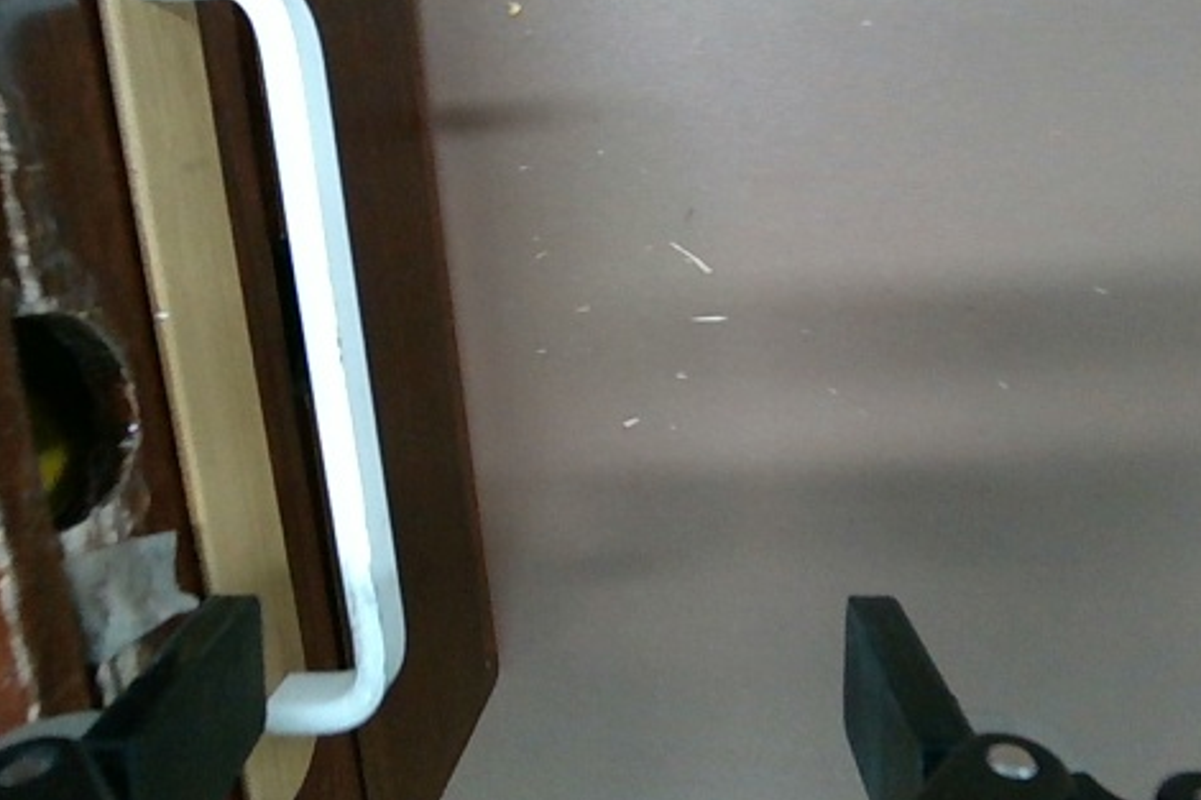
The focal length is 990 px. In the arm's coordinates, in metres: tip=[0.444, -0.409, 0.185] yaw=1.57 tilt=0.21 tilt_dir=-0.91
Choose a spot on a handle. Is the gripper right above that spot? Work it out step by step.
Handle: pixel (318, 704)
Where the gripper would land: (678, 317)
Error right in the picture ~ -0.063 m
Error up in the picture ~ -0.044 m
Picture right, in the arm's axes = (cos(yaw), sin(yaw)) = (cos(1.57), sin(1.57)) = (0.001, 1.000)
Picture up, in the arm's axes = (-sin(yaw), cos(yaw)) = (-1.000, 0.001)
Move = error right * picture right + error up * picture up = -0.063 * (0.001, 1.000) + (-0.044) * (-1.000, 0.001) = (0.044, -0.063) m
New position = tip + move = (0.444, -0.409) + (0.044, -0.063) = (0.488, -0.472) m
Distance to move = sqrt(0.044**2 + (-0.063)**2) = 0.077 m
Lined up (within 0.02 m)? 0.077 >= 0.02, so no
